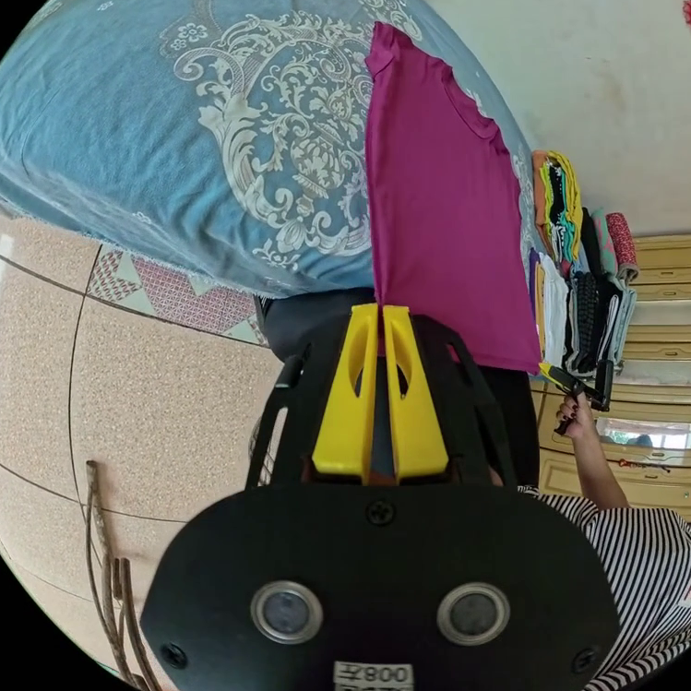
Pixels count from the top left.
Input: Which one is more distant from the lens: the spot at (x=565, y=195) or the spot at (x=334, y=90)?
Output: the spot at (x=565, y=195)
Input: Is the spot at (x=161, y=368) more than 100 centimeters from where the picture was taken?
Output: no
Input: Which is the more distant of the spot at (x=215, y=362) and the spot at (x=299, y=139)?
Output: the spot at (x=215, y=362)
